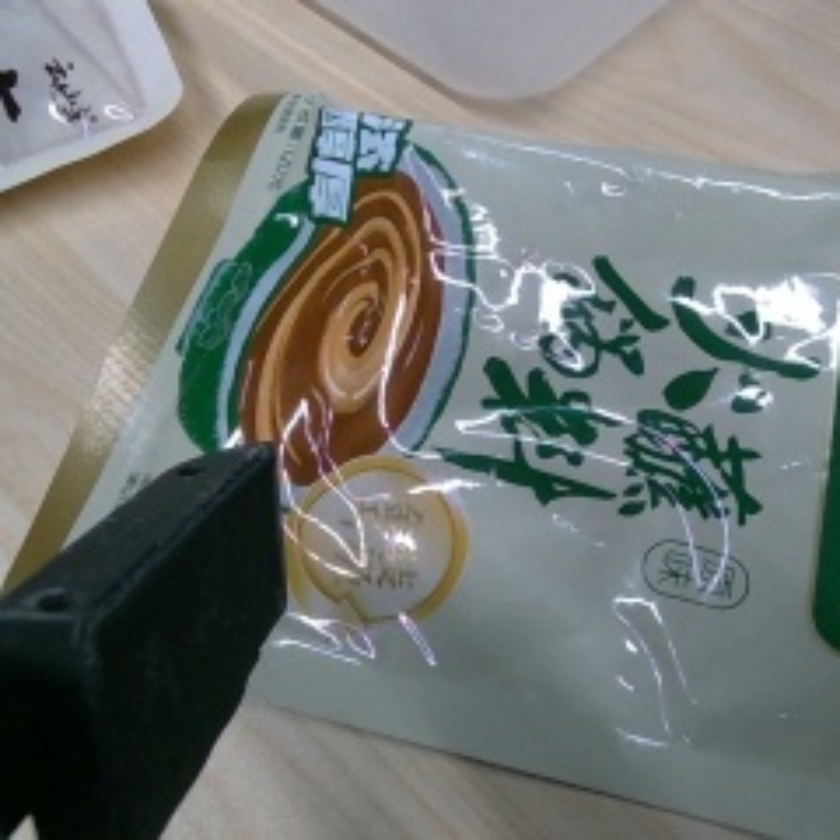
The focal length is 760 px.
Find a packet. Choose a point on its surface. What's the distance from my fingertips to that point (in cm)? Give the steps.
Where the fingertips would meet: at (598, 464), depth ≈ 11.2 cm
Packet: at (628, 376), depth ≈ 13.4 cm
Forward = object depth - fingertip depth = 13.4 - 11.2 = 2.2 cm
Right of the fingertips ≈ 0.7 cm
Down from the fingertips ≈ -1.4 cm
Total distance = sqrt(forward^2 + right^2 + down^2) = sqrt(2.2^2 + 0.7^2 + (-1.4)^2) = 2.7 cm
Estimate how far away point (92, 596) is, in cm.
5.7
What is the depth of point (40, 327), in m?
0.156
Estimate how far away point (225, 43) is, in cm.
19.6
